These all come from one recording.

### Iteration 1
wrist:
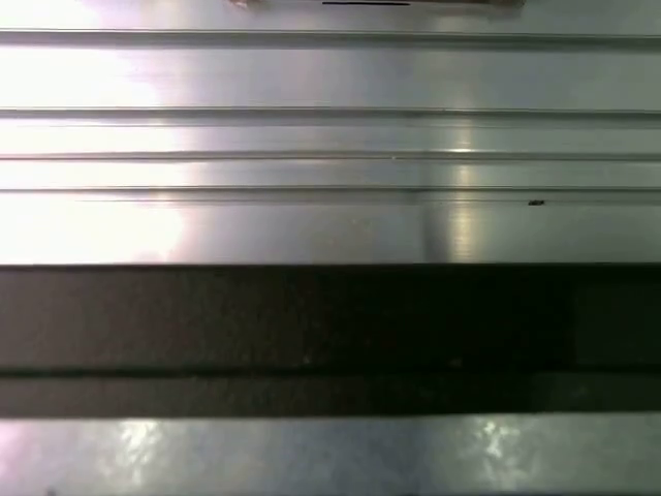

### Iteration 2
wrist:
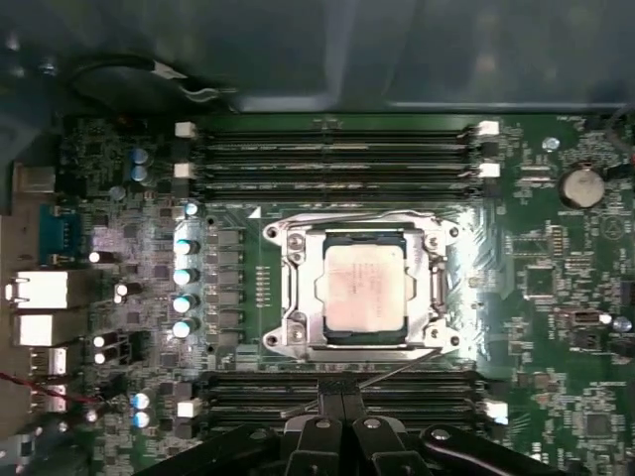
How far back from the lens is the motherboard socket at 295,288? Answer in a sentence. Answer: It's 199 millimeters away.
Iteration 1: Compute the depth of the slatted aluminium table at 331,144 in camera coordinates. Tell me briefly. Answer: Roughly 205 millimeters from the viewpoint.
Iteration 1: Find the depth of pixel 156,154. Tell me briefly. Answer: Looks like 204 millimeters.
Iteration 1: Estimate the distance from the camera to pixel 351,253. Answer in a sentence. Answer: That's 209 millimeters.
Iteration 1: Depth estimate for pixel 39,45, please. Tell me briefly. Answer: 203 millimeters.
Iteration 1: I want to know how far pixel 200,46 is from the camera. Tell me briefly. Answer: Maybe 205 millimeters.
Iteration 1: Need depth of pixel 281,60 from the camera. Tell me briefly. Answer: Approximately 206 millimeters.
